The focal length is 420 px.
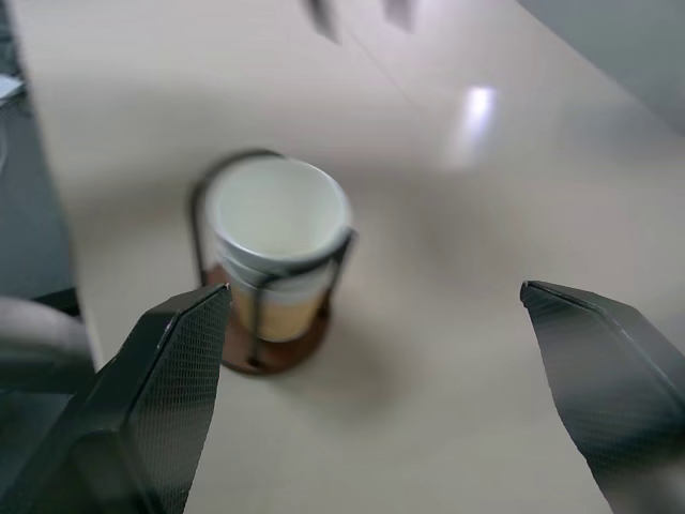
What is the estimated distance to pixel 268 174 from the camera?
24.0 cm

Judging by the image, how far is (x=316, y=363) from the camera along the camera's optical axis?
0.31 meters

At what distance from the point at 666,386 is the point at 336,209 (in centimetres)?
18.9

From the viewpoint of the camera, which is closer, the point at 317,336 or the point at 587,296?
the point at 587,296

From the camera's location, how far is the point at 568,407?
0.08m

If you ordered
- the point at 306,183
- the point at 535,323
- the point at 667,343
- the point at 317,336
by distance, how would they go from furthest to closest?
the point at 317,336
the point at 306,183
the point at 535,323
the point at 667,343

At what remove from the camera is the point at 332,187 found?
243mm

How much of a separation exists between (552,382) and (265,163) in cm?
19.2

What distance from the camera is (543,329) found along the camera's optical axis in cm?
9.4

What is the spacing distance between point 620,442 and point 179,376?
7.5 cm

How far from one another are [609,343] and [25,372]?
0.57 metres

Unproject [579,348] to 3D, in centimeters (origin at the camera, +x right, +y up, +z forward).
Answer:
(4.6, -1.7, 8.0)

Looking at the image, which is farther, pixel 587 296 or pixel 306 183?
pixel 306 183

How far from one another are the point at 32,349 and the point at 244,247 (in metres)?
0.40

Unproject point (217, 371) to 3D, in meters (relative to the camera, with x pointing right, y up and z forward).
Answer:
(-0.027, -0.026, 0.094)

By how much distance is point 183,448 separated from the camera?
0.240 feet

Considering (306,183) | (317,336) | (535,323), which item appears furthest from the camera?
(317,336)

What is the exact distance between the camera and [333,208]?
0.24 meters

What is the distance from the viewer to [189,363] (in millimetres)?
77

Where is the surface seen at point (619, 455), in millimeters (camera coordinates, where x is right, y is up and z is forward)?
(47, -33, 70)

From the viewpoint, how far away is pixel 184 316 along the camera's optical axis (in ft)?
0.25
